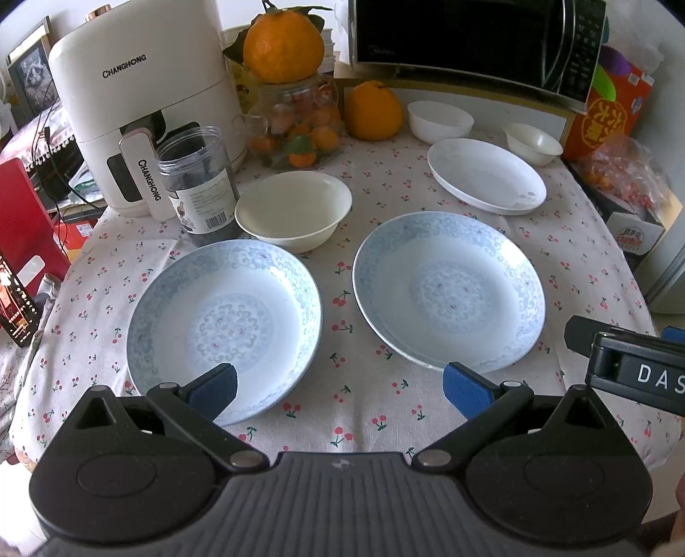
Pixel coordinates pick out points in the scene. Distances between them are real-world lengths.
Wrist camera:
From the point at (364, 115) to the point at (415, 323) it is 13.1 in.
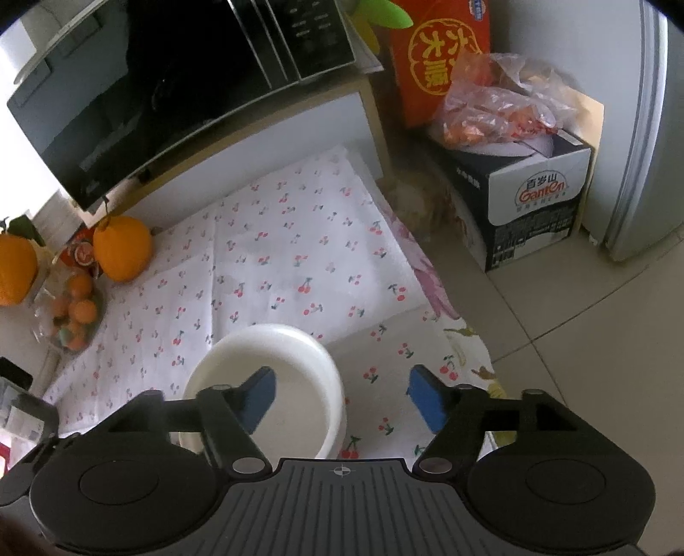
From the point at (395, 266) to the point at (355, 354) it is 3.4 in.
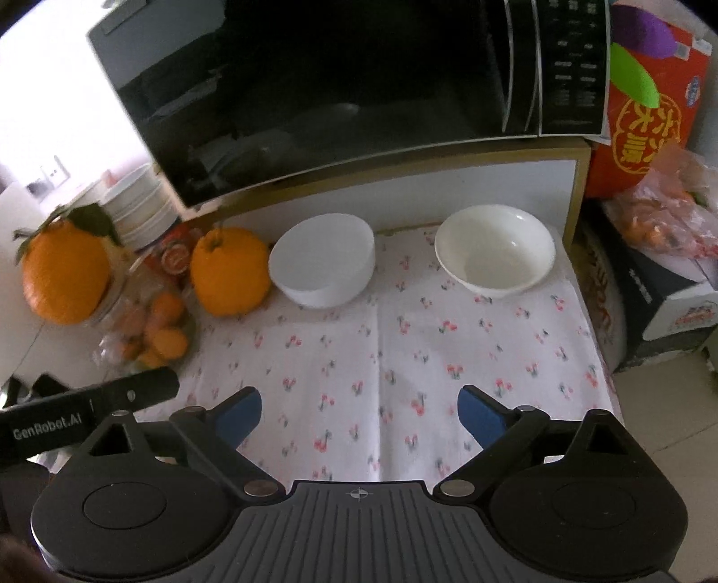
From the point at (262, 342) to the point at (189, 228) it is 7.4 in.
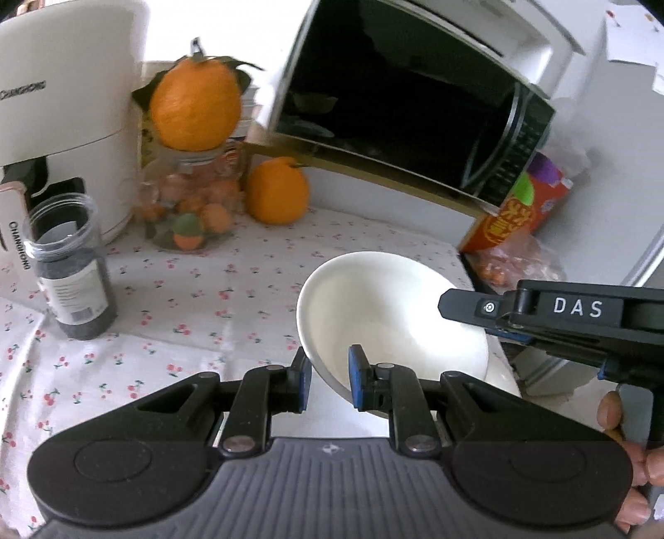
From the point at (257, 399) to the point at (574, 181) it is 40.7 in.
